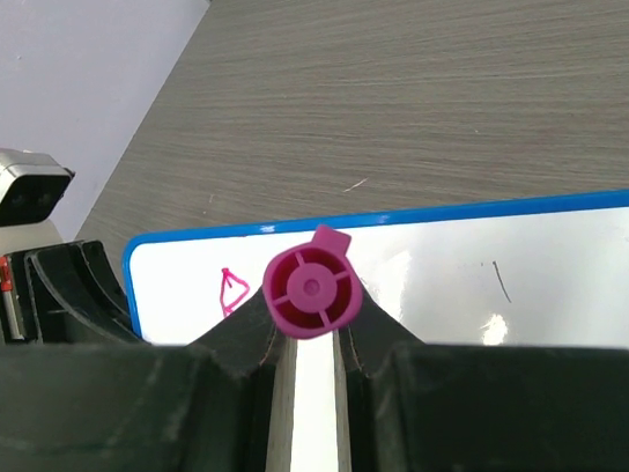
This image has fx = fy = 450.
Prompt: How far does the camera sit from the spot at (x=597, y=139) in millimeters? No need to be exact.
Response: 300 mm

Prompt: Which one is more in the foreground, the spot at (x=180, y=37) or the spot at (x=609, y=388)?
Response: The spot at (x=609, y=388)

Prompt: What's the distance from my viewpoint to the spot at (x=66, y=466) in millimeters? No need to be exact.
Response: 30 mm

Prompt: Find the distance between the spot at (x=341, y=244) and the camera. Report lengths in millimeters. No need to be exact.
Response: 91 mm

Prompt: Compute the depth of the spot at (x=296, y=167) in camera coordinates. Report lengths in millimeters. No need to be exact.
Response: 448 mm

Prompt: Looking at this photo, what's the depth of the spot at (x=290, y=191) in millimeters? No need to be exact.
Response: 439 mm

